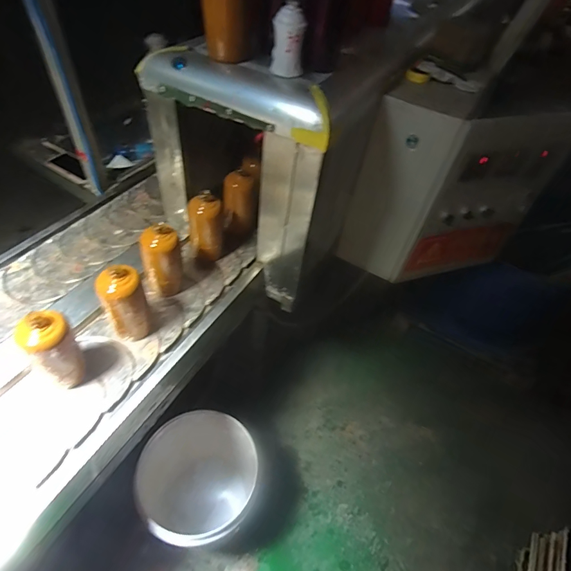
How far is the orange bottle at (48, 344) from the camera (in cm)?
69.1
